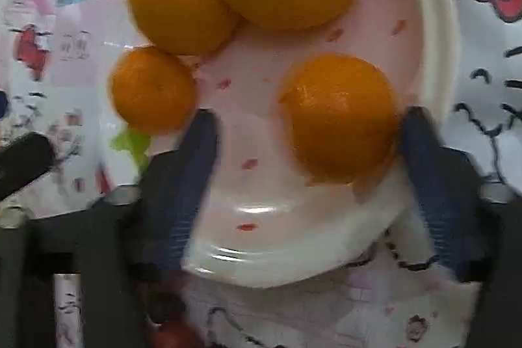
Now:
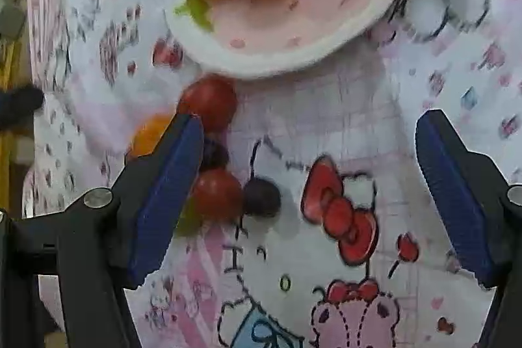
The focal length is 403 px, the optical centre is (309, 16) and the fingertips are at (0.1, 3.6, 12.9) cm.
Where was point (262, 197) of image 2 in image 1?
out of view
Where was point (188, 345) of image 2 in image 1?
out of view
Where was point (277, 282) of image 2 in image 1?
out of view
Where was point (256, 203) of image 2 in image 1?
out of view
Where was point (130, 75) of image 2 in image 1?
[78, 192]
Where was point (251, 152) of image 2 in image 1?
[207, 313]
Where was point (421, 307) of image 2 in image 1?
out of view
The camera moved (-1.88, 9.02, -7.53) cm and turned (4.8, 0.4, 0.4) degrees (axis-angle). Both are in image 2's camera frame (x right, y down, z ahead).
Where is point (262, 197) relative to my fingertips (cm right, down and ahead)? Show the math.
In image 1: out of view, so can't triangulate
Depth by eye ≈ 19.7 cm
Right of the camera ≈ -2.5 cm
Down from the camera ≈ 9.6 cm
From the fingertips = (right, down, depth) - fingertips = (-2.5, 9.6, 19.7) - (0.1, 3.6, 12.9) = (-2.6, 6.0, 6.8) cm
Between the fingers? no
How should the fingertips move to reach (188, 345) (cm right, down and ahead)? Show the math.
In image 1: out of view, so can't triangulate
Depth by eye ≈ 17.4 cm
Right of the camera ≈ -7.3 cm
Down from the camera ≈ 19.9 cm
From the fingertips = (right, down, depth) - fingertips = (-7.3, 19.9, 17.4) - (0.1, 3.6, 12.9) = (-7.4, 16.3, 4.5) cm
Between the fingers? no
